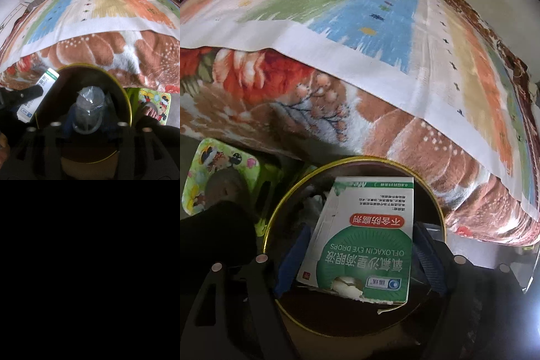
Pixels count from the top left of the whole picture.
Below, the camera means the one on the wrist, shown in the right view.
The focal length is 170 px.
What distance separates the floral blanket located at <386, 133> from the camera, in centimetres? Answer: 16.2 cm
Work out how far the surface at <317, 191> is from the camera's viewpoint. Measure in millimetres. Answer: 180 mm
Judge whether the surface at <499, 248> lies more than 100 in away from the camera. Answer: No
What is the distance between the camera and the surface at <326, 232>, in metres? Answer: 0.114 m
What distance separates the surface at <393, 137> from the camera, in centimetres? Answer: 16.5 cm
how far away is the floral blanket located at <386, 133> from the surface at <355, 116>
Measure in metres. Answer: 0.035 m
